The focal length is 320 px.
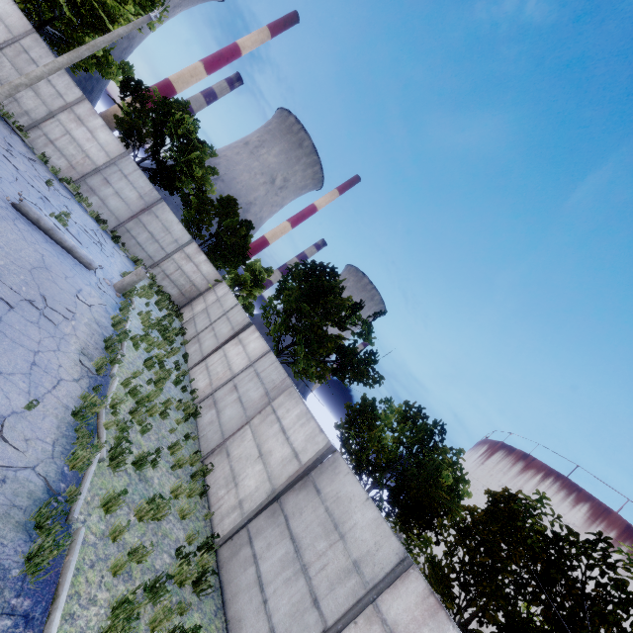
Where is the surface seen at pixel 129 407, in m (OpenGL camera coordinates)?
(-4.96, -2.42, -8.38)

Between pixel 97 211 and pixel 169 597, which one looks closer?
pixel 169 597

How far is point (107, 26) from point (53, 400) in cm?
2295

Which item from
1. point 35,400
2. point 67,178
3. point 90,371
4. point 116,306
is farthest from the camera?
point 67,178

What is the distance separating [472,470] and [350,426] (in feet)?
228

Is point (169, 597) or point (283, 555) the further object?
point (283, 555)

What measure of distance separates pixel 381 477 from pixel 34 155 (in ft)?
74.0

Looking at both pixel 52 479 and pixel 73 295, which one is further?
pixel 73 295

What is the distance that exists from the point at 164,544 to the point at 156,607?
1.23m

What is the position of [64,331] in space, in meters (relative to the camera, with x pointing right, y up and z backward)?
(-6.41, -0.39, -8.05)

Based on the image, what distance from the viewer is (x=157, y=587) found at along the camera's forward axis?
17.0 feet

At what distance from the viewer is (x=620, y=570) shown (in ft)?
151

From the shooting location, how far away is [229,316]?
56.3 ft

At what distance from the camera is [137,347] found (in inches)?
439

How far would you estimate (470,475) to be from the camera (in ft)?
222

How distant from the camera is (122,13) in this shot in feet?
56.2

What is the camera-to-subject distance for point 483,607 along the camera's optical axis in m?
7.35

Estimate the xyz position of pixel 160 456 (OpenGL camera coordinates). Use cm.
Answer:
(-403, -362, -820)

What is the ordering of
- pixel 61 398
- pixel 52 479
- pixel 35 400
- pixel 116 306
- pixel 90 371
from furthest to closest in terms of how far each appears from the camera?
pixel 116 306
pixel 90 371
pixel 61 398
pixel 35 400
pixel 52 479

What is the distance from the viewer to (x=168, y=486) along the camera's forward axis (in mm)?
7656

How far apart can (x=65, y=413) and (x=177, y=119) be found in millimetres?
24246

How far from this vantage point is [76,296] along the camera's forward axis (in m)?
9.88

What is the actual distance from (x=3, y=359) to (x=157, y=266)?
16205 millimetres
